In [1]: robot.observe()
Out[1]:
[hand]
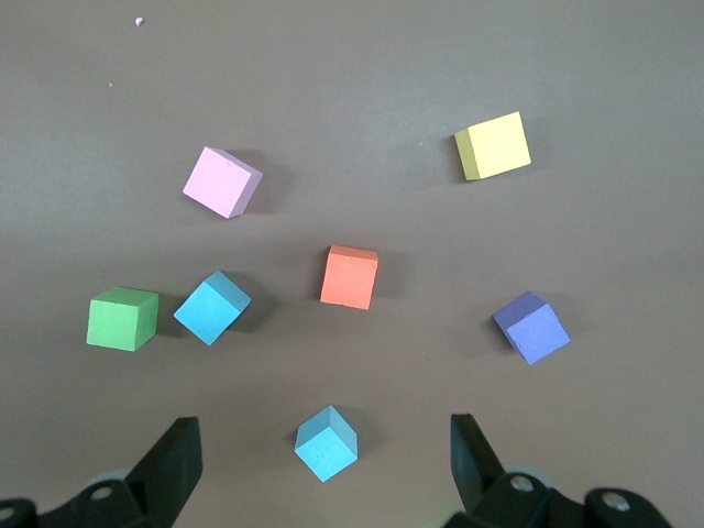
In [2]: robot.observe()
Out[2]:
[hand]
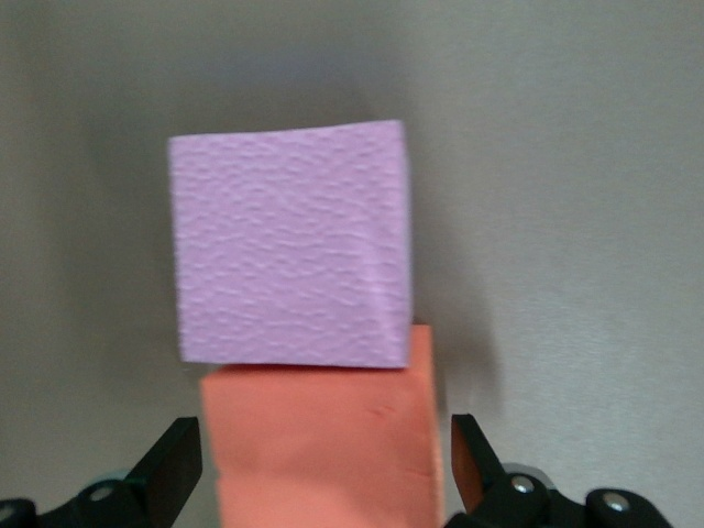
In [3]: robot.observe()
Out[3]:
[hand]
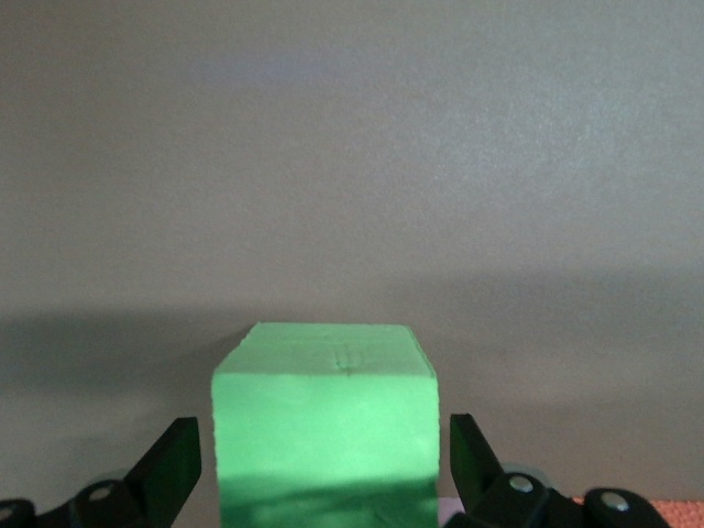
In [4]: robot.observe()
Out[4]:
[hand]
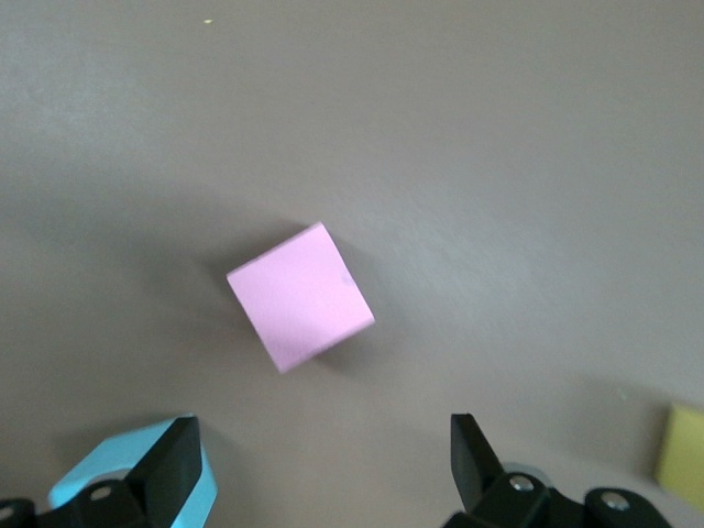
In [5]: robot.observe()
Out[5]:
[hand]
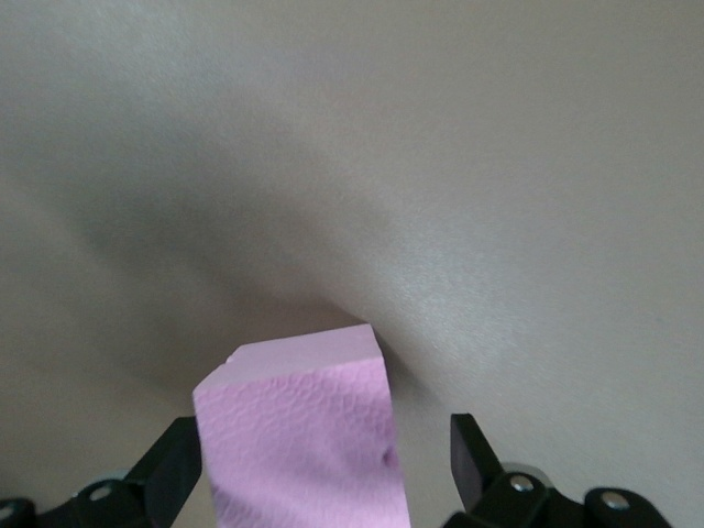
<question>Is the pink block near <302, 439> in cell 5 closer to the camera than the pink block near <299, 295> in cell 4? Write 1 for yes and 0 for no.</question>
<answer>1</answer>
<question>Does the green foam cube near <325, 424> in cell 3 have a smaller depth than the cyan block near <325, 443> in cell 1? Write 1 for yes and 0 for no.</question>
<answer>1</answer>
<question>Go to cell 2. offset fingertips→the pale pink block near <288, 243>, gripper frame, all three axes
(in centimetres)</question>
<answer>left: 0.6, then up: 7.2, then back: 5.0</answer>
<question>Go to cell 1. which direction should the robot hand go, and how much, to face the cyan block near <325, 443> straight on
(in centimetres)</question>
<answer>left: 2.4, then down: 21.9</answer>
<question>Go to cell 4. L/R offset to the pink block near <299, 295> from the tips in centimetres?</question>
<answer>left: 1.8</answer>
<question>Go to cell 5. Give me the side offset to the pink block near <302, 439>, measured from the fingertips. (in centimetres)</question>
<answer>left: 0.5</answer>
